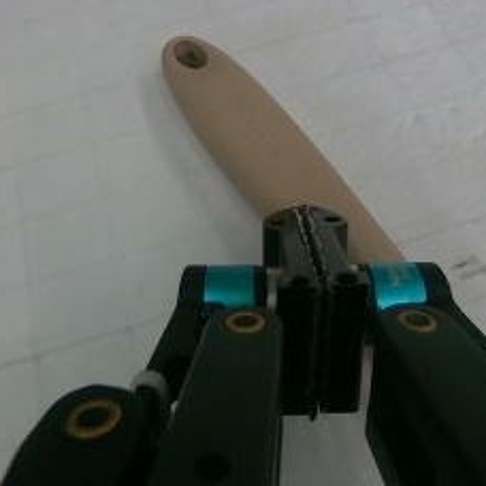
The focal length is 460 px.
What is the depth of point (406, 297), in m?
0.079
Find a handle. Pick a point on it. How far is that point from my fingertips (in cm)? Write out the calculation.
Where the fingertips would meet: pixel (289, 265), depth: about 11.2 cm
Handle: pixel (250, 124), depth: about 12.0 cm
Ahead = object depth - fingertip depth = 12.0 - 11.2 = 0.8 cm
Right of the fingertips: about -0.9 cm
Down from the fingertips: about -3.6 cm
Straight-line distance = sqrt(ahead^2 + right^2 + down^2) = sqrt(0.8^2 + (-0.9)^2 + (-3.6)^2) = 3.8 cm
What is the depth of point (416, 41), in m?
0.147
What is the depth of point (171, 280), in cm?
12.2
